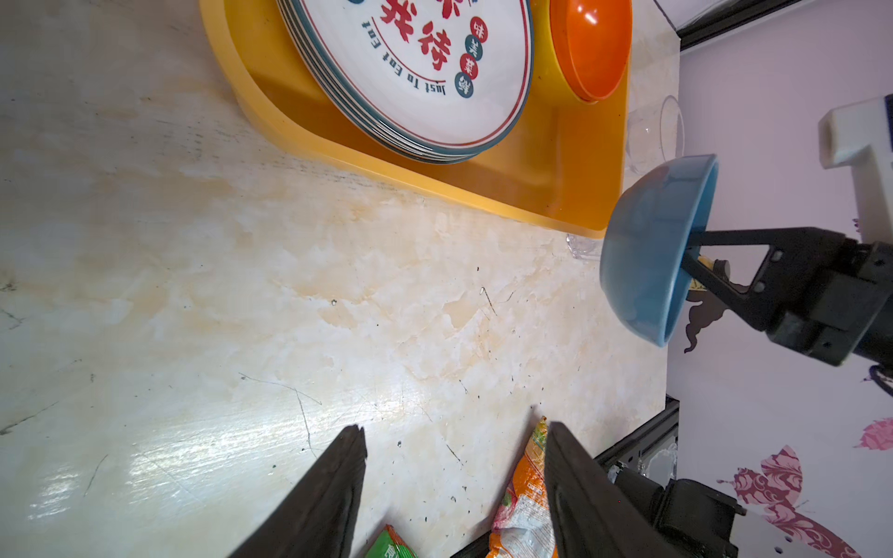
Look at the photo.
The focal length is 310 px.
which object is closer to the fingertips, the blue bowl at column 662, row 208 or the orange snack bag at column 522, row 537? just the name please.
The blue bowl.

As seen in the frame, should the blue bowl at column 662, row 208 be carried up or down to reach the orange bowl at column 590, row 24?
Up.

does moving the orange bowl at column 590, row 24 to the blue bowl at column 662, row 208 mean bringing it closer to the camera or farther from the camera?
Closer.

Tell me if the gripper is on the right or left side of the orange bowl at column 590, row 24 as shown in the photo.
Left.

